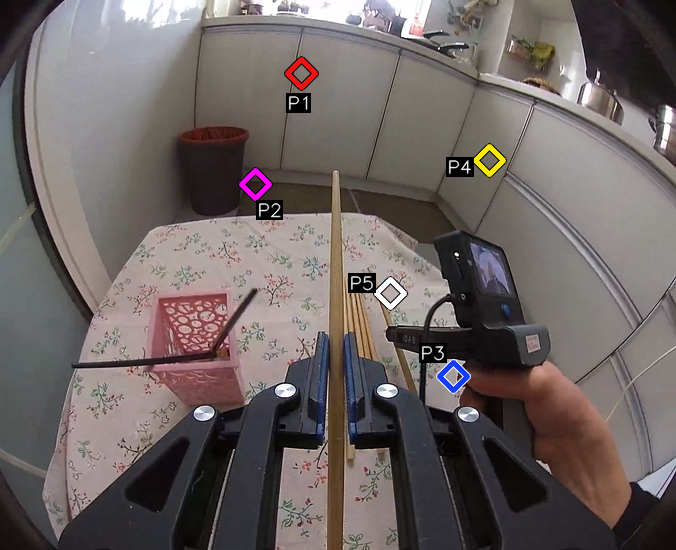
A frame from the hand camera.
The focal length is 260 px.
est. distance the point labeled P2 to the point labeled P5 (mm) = 939
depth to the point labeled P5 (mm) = 401
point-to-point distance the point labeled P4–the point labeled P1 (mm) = 831
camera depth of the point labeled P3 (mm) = 309
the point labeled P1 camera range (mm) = 780
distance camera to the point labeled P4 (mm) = 866
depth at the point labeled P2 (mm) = 1091
